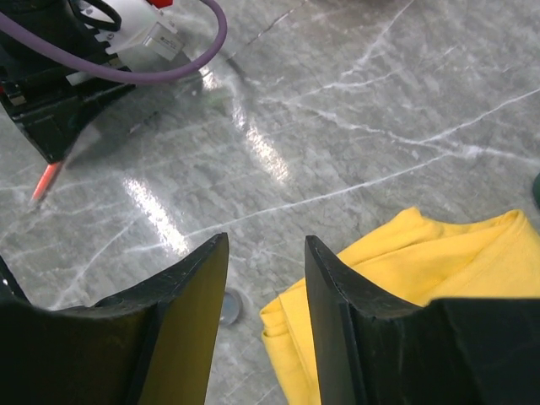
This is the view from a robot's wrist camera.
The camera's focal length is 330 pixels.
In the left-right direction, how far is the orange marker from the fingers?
The left/right displacement of the orange marker relative to the tool tip is 22.7 cm to the left.

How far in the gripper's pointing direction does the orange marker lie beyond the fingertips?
Measured along the approach axis, the fingertips are short of the orange marker by 15.5 cm.

